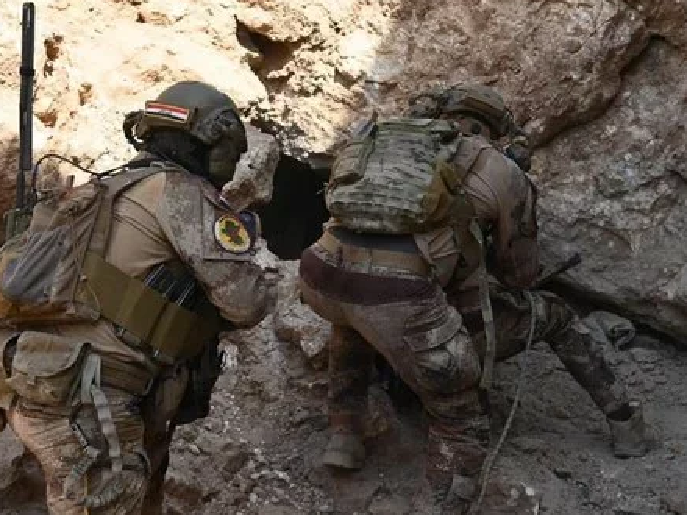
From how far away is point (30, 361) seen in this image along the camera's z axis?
3.72m

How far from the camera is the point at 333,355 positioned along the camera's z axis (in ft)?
17.0

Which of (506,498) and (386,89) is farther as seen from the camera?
(386,89)

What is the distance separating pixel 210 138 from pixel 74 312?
0.78 meters

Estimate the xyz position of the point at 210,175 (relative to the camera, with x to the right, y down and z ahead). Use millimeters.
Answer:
(-483, -297, 4078)

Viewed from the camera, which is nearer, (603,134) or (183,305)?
(183,305)

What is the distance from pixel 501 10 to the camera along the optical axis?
19.8ft

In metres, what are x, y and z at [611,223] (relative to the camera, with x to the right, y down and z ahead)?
(1.42, -0.18, 5.89)

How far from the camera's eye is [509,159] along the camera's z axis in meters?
4.97

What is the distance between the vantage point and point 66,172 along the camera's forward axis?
521cm

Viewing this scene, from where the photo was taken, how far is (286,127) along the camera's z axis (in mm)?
6073

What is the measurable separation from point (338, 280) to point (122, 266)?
3.94 feet

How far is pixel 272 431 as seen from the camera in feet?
17.8

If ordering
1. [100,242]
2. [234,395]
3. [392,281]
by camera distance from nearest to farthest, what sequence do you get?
1. [100,242]
2. [392,281]
3. [234,395]

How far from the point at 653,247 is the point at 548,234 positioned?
0.56 meters

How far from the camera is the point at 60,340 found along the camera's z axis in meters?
3.76

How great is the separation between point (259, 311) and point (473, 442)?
132 cm

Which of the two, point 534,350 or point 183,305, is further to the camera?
point 534,350

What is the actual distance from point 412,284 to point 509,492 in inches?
41.7

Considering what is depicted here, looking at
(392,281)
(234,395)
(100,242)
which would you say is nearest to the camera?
(100,242)

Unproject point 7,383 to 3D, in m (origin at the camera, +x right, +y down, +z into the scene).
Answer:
(-1.13, 0.42, 3.81)

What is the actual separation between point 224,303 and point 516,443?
206cm

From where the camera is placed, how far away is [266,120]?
6.05m
